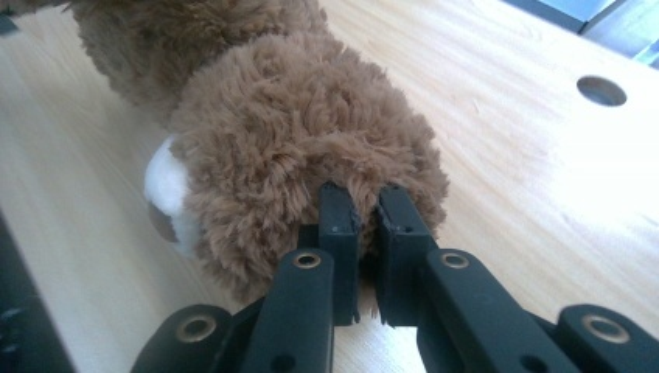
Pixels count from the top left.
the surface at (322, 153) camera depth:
10.0 cm
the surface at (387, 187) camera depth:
10.0 cm
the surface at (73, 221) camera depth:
26.4 cm
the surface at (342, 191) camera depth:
9.5 cm
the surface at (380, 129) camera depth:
11.5 cm
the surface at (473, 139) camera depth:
32.2 cm
